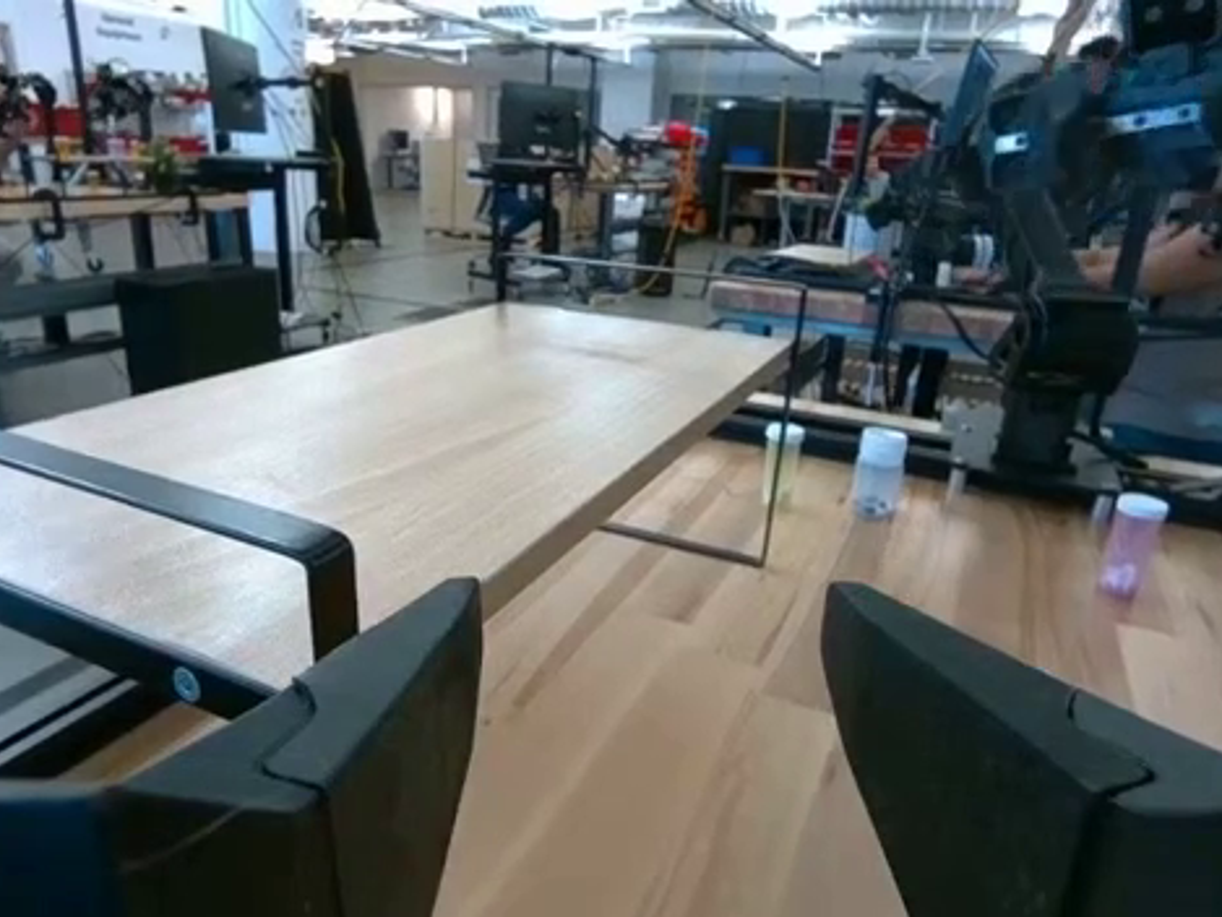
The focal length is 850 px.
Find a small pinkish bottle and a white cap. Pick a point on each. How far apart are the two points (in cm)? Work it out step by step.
Small pinkish bottle: at (1139, 511), depth: about 51.3 cm
White cap: at (884, 444), depth: about 62.4 cm
Offset in the image plane: about 12.8 cm
Depth offset = 62.4 - 51.3 = 11.1 cm
Total distance = sqrt(offset in the image plane^2 + depth offset^2) = sqrt(12.8^2 + 11.1^2) = 16.9 cm
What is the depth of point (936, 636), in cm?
8.7
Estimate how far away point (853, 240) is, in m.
2.07
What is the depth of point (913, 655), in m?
0.08
